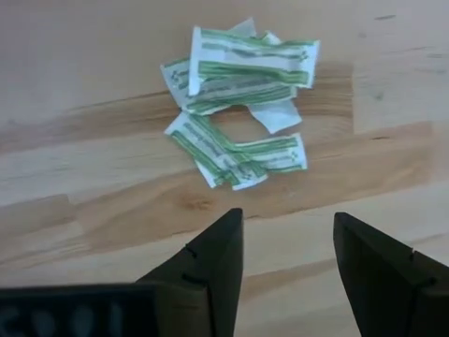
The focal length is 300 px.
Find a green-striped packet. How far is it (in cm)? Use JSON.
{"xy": [229, 54], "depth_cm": 14.1}
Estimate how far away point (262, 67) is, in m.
0.147
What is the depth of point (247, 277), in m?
0.208
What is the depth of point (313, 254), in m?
0.207
